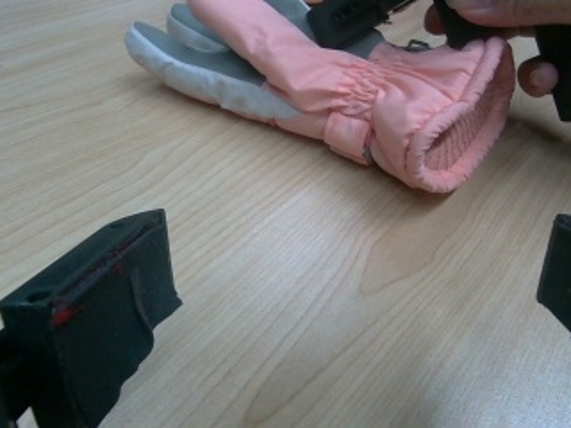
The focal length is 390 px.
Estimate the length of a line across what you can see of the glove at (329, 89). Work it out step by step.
Physical span ≈ 20.7 cm
Endpoints: (128, 52), (504, 122)
Span in pixels = √((504 - 128)² + (122 - 52)²) = 382 px
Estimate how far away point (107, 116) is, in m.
0.219
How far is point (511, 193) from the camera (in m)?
0.185
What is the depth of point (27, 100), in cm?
22.8
